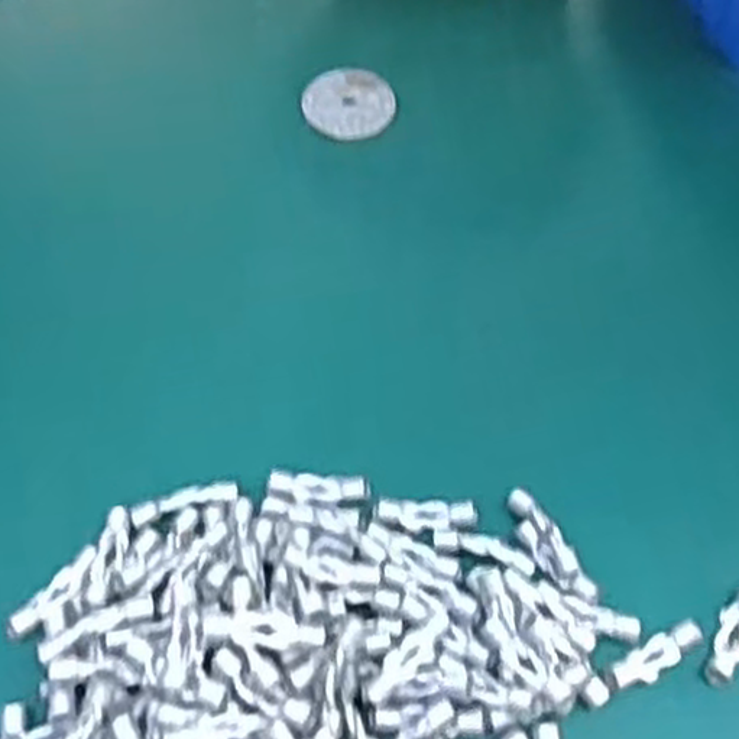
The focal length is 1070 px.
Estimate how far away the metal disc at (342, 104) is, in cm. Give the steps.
Endpoints: (299, 104), (397, 104)
Physical size ≈ 4.6 cm
Size in pixels = 397 - 299 = 98 px
Depth = focal length · physical size / size in pixels = 1070 · 4.6 / 98 = 50.2 cm
